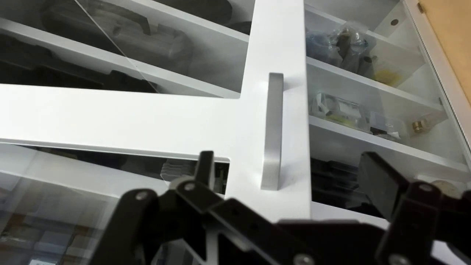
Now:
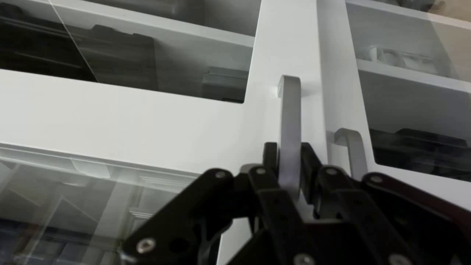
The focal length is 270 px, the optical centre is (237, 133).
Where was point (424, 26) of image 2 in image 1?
[355, 83]
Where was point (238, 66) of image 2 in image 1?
hidden
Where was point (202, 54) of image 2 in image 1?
hidden
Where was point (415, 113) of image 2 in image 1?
[340, 151]
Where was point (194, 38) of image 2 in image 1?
[189, 89]
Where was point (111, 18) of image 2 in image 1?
[126, 67]
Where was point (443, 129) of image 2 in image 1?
[357, 162]
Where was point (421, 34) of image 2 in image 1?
[353, 88]
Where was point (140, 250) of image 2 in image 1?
on the gripper
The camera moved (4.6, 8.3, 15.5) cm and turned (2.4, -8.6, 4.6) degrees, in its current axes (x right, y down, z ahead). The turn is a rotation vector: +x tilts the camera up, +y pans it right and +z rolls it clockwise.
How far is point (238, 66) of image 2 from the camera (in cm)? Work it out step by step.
Match in image 1: hidden, so can't triangulate
Depth ≈ 44.6 cm
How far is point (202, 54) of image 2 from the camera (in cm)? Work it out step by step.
Match in image 1: hidden, so can't triangulate
Depth ≈ 43.9 cm
